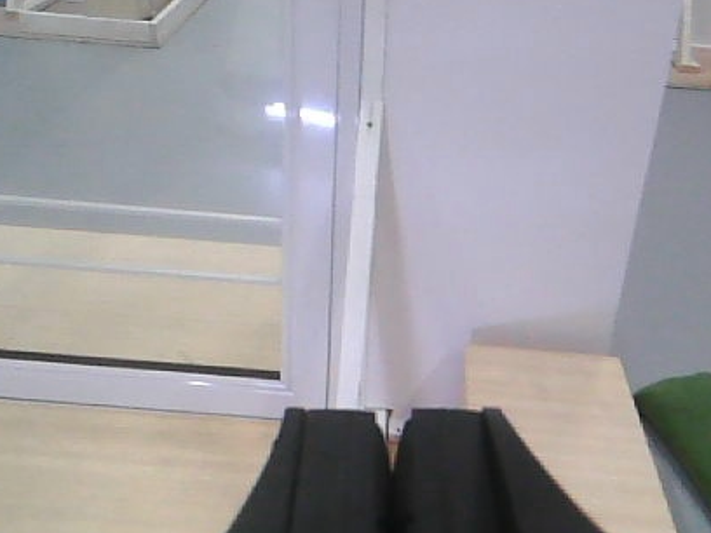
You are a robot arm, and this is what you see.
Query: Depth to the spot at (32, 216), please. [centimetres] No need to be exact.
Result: 135 centimetres
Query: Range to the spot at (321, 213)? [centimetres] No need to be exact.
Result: 129 centimetres
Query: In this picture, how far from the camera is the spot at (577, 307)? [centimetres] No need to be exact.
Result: 134 centimetres
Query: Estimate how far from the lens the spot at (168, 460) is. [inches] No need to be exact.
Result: 55 inches
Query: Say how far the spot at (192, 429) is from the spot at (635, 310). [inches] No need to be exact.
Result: 40 inches
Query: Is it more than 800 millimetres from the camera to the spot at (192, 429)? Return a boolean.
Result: true
